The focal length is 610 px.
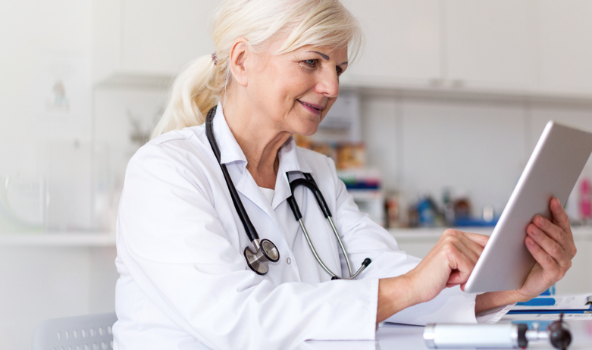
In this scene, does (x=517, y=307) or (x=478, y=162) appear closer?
(x=517, y=307)

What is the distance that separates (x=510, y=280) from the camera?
3.39 feet

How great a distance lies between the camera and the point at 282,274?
3.95ft

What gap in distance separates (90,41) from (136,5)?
0.34 meters

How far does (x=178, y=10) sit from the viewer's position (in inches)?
106

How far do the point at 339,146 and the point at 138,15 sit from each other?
1212 mm

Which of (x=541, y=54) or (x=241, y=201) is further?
(x=541, y=54)

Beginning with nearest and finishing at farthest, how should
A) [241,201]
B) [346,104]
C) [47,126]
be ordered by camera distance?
[241,201] → [47,126] → [346,104]

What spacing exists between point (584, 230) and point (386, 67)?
1.35m

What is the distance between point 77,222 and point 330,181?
161 cm

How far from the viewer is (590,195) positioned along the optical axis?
350 cm

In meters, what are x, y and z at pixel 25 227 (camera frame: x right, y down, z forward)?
(-1.11, 0.21, 2.50)

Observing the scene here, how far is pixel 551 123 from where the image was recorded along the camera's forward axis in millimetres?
831

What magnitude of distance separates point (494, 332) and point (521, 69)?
271cm

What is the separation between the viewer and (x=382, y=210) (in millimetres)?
3071

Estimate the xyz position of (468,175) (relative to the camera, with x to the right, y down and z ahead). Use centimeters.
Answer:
(101, 0, 351)

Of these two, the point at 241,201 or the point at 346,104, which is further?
the point at 346,104

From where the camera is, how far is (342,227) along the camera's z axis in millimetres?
1464

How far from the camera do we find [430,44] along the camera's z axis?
3066 mm

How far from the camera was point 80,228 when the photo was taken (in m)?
2.73

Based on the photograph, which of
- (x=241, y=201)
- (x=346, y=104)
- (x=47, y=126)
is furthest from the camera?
(x=346, y=104)

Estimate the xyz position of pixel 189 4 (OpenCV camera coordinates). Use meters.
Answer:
(-0.48, -0.76, 2.70)

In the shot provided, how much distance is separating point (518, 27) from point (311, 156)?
7.00 ft
